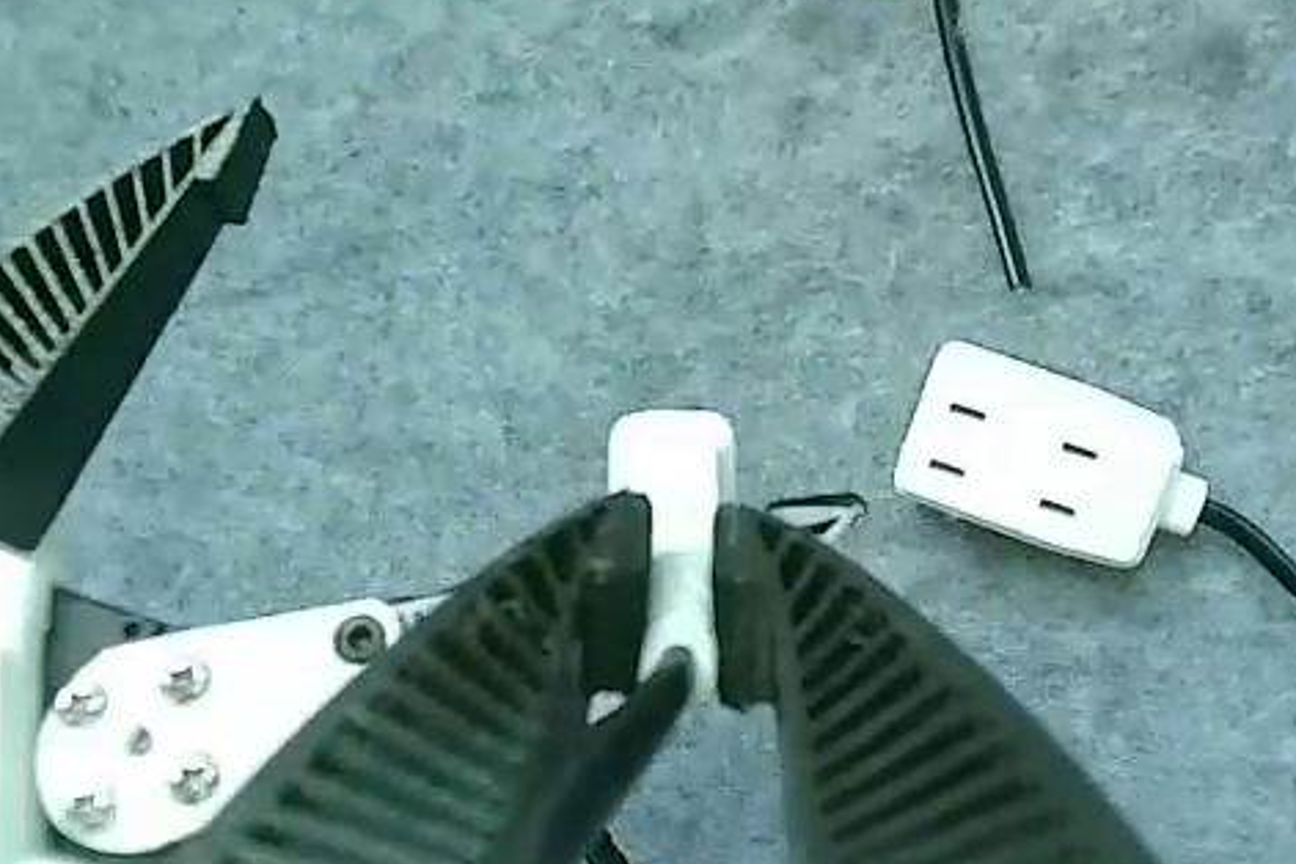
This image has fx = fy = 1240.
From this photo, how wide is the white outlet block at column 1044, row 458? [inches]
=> 1.2 inches
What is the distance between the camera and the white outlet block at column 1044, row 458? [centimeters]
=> 22.9 centimeters
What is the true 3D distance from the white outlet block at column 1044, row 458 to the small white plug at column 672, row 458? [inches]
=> 3.9 inches
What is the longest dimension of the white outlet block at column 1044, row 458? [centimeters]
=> 5.6 centimeters
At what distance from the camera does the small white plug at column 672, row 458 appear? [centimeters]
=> 15.3 centimeters
